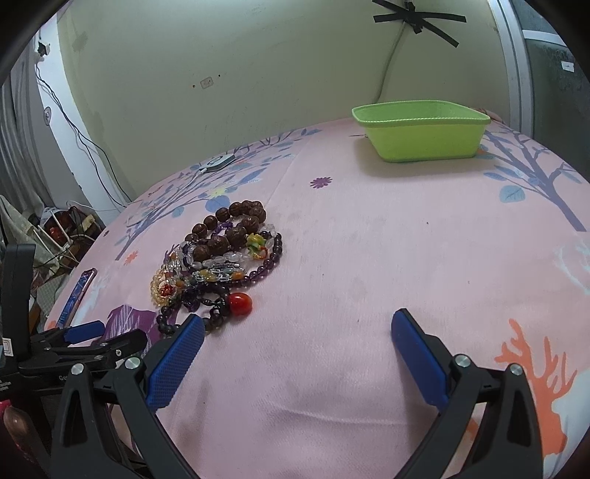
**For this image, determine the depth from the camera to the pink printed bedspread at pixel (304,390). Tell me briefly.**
Estimated at 4 inches.

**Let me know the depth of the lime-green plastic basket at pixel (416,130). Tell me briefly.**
I'd say 7 inches.

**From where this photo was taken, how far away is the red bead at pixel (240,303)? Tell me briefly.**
6 inches, roughly.

